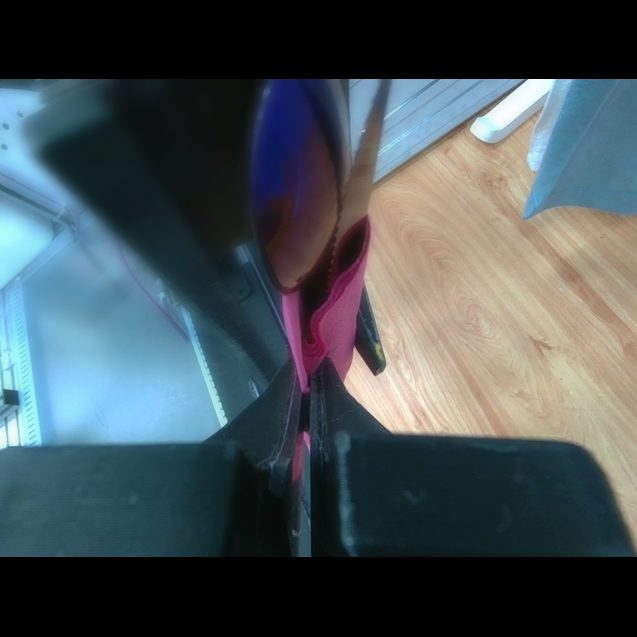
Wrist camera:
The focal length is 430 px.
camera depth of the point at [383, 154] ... 56 centimetres
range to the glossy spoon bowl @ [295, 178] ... 9 centimetres
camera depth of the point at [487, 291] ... 46 centimetres
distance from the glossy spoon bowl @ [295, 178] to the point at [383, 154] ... 52 centimetres
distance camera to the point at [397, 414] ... 47 centimetres
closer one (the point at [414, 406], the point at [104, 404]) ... the point at [414, 406]
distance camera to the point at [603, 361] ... 40 centimetres
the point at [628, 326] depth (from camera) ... 40 centimetres
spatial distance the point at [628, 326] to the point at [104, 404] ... 68 centimetres
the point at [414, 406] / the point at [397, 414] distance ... 2 centimetres
